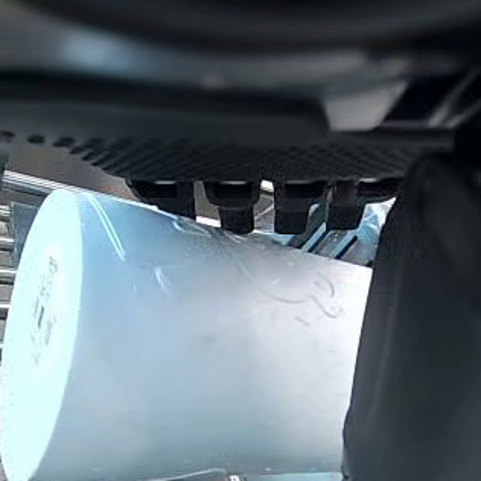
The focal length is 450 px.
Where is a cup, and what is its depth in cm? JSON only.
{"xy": [189, 361], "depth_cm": 8.6}
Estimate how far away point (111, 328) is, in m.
0.08
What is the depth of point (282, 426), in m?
0.10
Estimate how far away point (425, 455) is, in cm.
5.6
